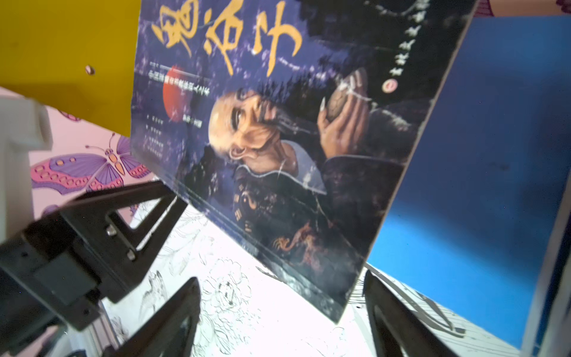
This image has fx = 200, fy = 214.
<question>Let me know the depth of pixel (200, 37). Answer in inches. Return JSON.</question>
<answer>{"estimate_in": 4.5}</answer>
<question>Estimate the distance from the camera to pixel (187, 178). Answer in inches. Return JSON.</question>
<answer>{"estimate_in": 5.0}</answer>
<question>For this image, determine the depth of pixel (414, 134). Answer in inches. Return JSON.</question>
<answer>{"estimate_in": 2.5}</answer>
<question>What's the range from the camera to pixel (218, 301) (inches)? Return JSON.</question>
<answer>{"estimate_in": 14.4}</answer>
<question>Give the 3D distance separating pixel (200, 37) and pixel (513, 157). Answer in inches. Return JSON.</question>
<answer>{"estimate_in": 8.1}</answer>
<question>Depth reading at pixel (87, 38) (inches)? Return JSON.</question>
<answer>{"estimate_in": 5.9}</answer>
